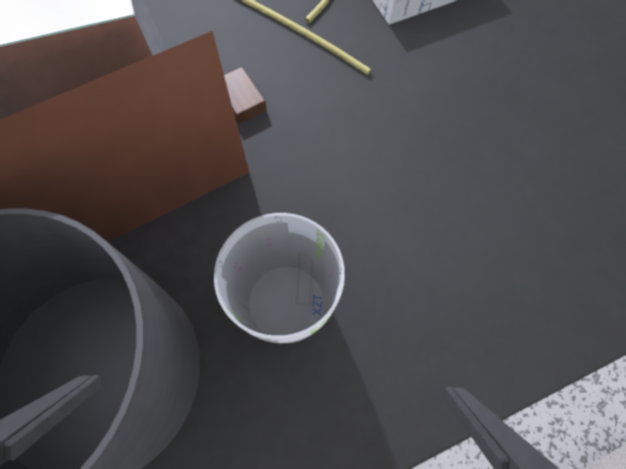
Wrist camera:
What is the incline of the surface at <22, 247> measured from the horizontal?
89°.
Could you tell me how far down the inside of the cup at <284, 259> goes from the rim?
0.068 metres.
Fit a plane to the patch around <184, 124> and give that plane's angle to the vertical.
0°.
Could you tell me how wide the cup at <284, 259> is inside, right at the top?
0.061 metres.
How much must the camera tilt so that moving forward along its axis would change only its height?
21°.
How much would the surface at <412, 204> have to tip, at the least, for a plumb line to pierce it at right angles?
0°.
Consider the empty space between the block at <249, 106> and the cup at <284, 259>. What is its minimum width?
0.113 metres.
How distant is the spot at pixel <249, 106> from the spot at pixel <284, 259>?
0.121 metres.
